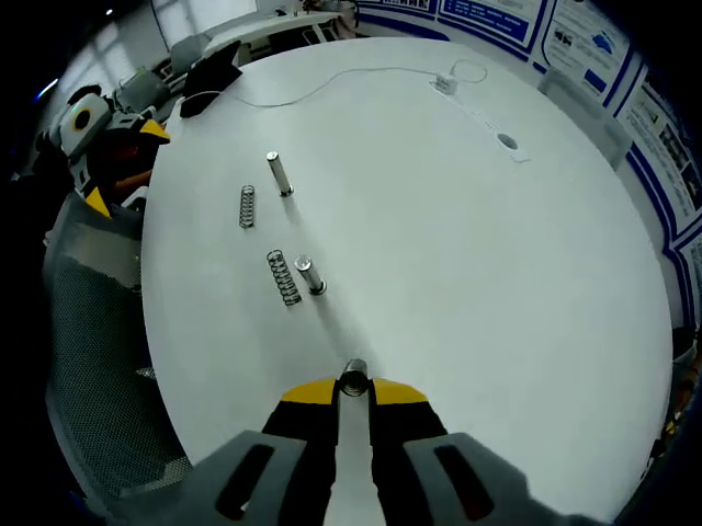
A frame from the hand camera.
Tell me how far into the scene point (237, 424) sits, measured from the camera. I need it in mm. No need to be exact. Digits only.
160
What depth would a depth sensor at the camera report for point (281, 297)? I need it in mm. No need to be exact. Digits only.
201
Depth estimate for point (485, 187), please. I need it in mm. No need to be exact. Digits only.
244
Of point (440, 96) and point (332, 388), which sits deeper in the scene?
point (440, 96)
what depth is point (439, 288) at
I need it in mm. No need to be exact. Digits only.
202
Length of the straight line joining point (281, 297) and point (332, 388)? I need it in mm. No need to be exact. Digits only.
127
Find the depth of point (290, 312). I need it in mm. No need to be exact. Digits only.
196
